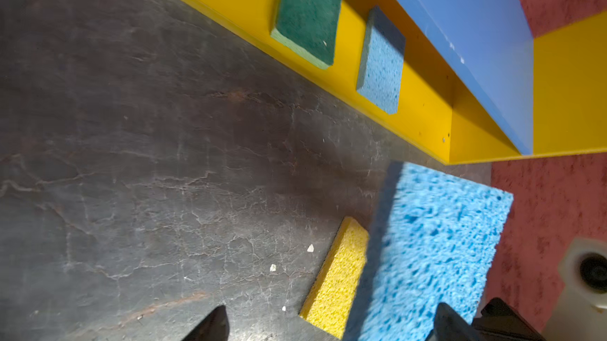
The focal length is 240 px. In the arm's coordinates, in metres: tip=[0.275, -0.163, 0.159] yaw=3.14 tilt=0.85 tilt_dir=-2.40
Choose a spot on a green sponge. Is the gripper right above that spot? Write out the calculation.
Green sponge: at (309, 8)
Going straight down, the gripper lands at: (217, 254)
Error right in the picture ~ 0.072 m
Error up in the picture ~ 0.228 m
Picture right, in the arm's axes = (cos(yaw), sin(yaw)) = (cos(3.14), sin(3.14)) = (-1.000, 0.002)
Picture up, in the arm's axes = (-sin(yaw), cos(yaw)) = (-0.002, -1.000)
Move = error right * picture right + error up * picture up = 0.072 * (-1.000, 0.002) + 0.228 * (-0.002, -1.000) = (-0.072, -0.228) m
Target = tip + move = (0.275, -0.163) + (-0.072, -0.228) = (0.203, -0.391) m
Length of the move = sqrt((-0.072)**2 + (-0.228)**2) = 0.239 m
Lined up (within 0.02 m)? 0.239 >= 0.02, so no
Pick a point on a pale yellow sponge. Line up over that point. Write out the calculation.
Pale yellow sponge: at (327, 304)
Going straight down, the gripper lands at: (217, 254)
Error right in the picture ~ 0.113 m
Error up in the picture ~ -0.065 m
Picture right, in the arm's axes = (cos(yaw), sin(yaw)) = (cos(3.14), sin(3.14)) = (-1.000, 0.002)
Picture up, in the arm's axes = (-sin(yaw), cos(yaw)) = (-0.002, -1.000)
Move = error right * picture right + error up * picture up = 0.113 * (-1.000, 0.002) + (-0.065) * (-0.002, -1.000) = (-0.113, 0.065) m
Target = tip + move = (0.275, -0.163) + (-0.113, 0.065) = (0.162, -0.098) m
Length of the move = sqrt((-0.113)**2 + 0.065**2) = 0.130 m
Lined up already (within 0.02 m)? 0.130 >= 0.02, so no
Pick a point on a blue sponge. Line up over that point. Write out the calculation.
Blue sponge: at (439, 220)
Going straight down, the gripper lands at: (217, 254)
Error right in the picture ~ 0.058 m
Error up in the picture ~ 0.035 m
Picture right, in the arm's axes = (cos(yaw), sin(yaw)) = (cos(3.14), sin(3.14)) = (-1.000, 0.002)
Picture up, in the arm's axes = (-sin(yaw), cos(yaw)) = (-0.002, -1.000)
Move = error right * picture right + error up * picture up = 0.058 * (-1.000, 0.002) + 0.035 * (-0.002, -1.000) = (-0.058, -0.035) m
Target = tip + move = (0.275, -0.163) + (-0.058, -0.035) = (0.217, -0.198) m
Length of the move = sqrt((-0.058)**2 + (-0.035)**2) = 0.068 m
Lined up already (within 0.02 m)? 0.068 >= 0.02, so no
